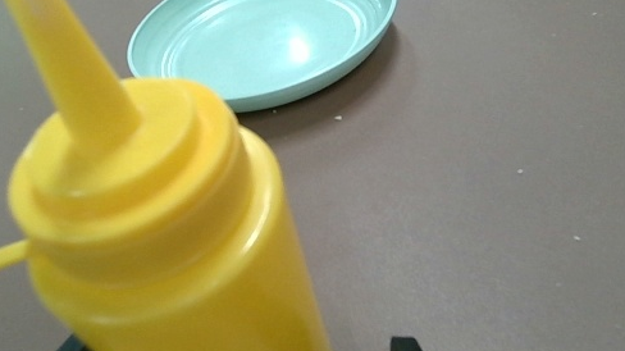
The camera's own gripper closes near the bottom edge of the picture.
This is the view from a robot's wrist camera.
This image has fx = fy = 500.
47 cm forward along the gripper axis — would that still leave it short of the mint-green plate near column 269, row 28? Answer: no
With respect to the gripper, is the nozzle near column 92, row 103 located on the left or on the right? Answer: left
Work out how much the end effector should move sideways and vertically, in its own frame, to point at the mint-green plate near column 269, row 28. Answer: 0.3 cm to the right, 13.9 cm up
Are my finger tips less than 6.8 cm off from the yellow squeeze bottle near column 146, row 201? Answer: no
